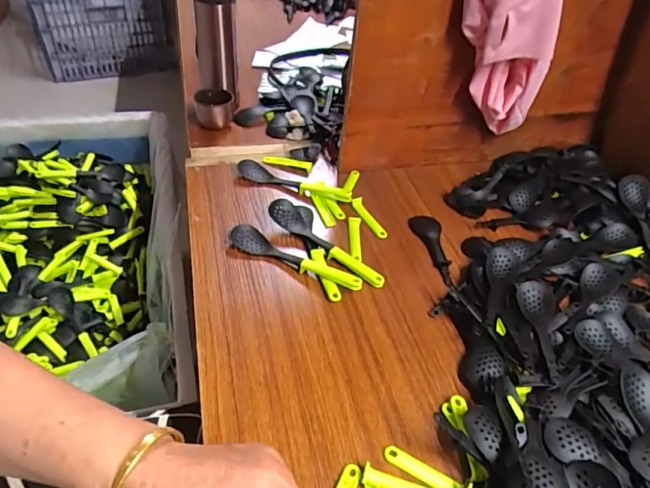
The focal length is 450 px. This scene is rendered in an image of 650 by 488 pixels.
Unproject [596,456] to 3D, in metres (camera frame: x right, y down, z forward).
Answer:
(0.226, 0.177, 0.376)

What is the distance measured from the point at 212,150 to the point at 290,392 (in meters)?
0.43

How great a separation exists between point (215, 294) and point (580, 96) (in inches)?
26.89

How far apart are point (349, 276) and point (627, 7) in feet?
1.97

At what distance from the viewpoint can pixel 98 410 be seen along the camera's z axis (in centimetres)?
29.7

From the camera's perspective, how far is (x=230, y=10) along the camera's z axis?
692 mm

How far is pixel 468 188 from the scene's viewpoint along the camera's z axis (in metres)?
0.70

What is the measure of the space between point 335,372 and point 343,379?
0.036 ft

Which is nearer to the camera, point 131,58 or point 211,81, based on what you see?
point 211,81

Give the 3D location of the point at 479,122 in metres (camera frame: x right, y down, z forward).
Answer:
(0.251, -0.198, 0.730)

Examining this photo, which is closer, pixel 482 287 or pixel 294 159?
pixel 482 287

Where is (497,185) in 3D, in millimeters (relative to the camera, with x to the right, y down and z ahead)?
(267, -90, 699)

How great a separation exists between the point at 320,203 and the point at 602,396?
408 millimetres

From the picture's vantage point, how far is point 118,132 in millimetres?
1150

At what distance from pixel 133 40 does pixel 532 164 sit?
217.2 cm

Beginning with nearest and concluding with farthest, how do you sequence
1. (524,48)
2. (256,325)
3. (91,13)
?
(256,325), (524,48), (91,13)

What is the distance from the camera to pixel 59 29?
2.16 metres

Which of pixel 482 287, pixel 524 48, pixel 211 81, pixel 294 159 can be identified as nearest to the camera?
pixel 482 287

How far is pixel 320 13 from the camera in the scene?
132.2 cm

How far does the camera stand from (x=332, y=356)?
468 mm

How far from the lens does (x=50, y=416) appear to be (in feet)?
0.93

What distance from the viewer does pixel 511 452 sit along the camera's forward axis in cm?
36.2

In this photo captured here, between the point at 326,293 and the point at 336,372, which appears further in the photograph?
the point at 326,293
